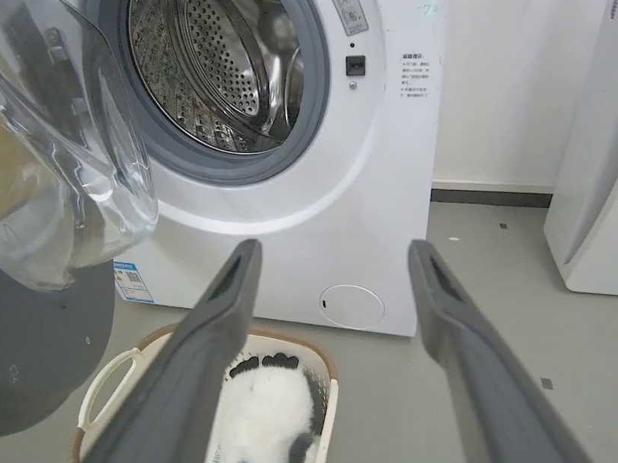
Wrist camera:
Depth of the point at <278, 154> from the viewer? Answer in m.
0.523 m
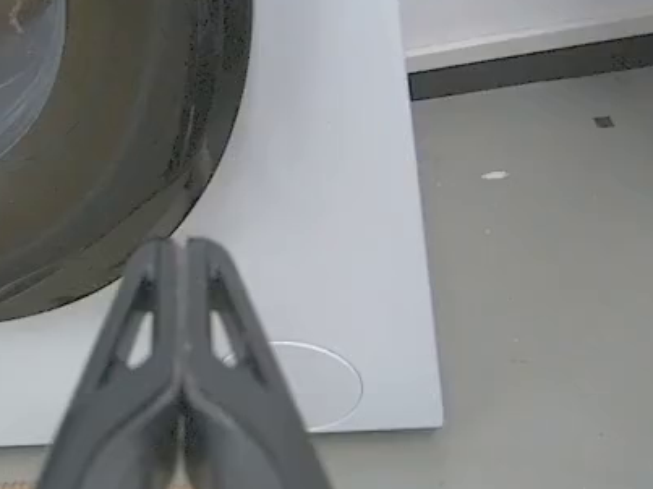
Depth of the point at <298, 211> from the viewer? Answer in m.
0.500 m
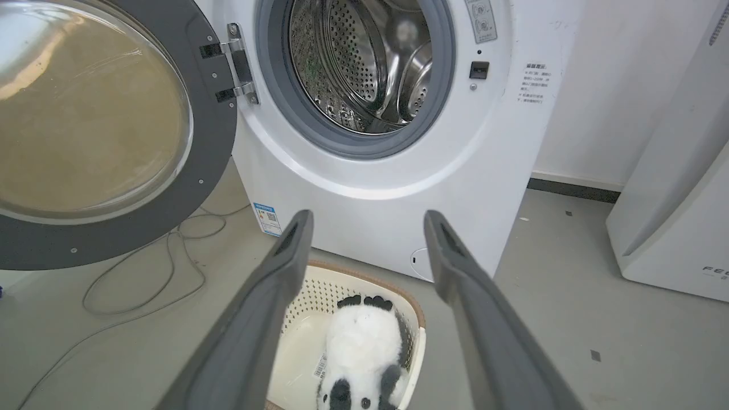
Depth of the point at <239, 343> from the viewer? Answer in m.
0.062 m
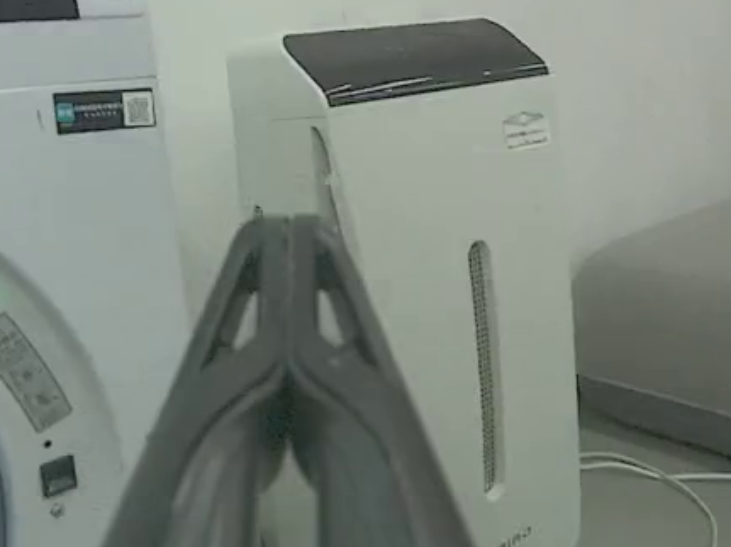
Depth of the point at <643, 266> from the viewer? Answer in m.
1.328 m
